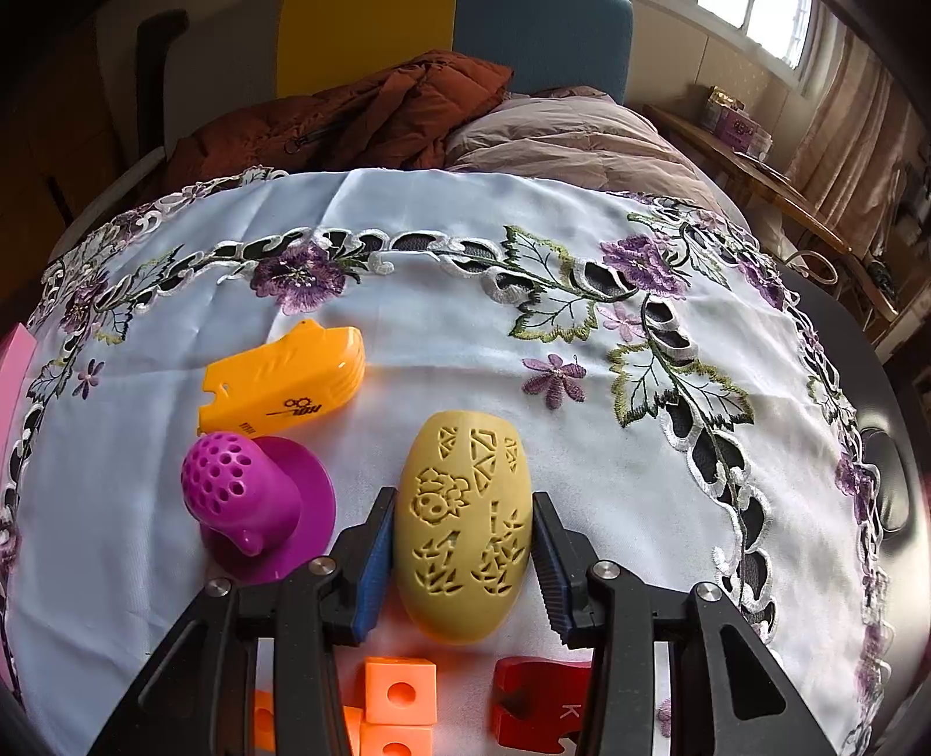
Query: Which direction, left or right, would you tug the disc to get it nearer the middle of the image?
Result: Right.
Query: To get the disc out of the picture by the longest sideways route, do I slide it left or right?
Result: Right.
